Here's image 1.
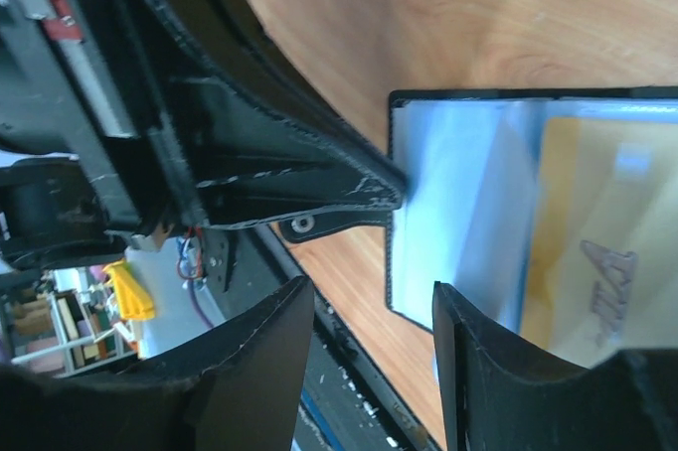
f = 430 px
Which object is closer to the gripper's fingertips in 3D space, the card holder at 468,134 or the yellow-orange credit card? the card holder
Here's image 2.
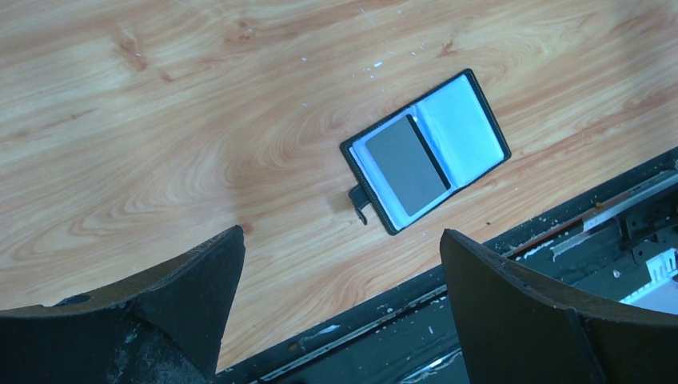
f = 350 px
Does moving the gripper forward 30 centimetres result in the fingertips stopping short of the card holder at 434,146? no
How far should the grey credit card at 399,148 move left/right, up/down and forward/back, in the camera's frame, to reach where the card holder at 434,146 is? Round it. right by 4 centimetres, up by 0 centimetres, forward by 1 centimetre
